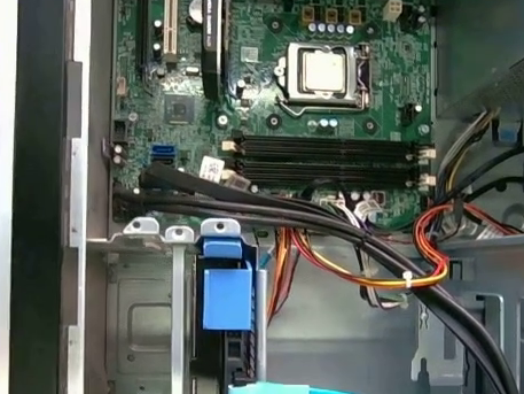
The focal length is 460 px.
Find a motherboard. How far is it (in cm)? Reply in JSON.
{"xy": [286, 86], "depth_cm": 34.2}
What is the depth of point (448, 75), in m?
0.348
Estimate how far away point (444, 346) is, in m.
0.308
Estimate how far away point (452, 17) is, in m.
0.342
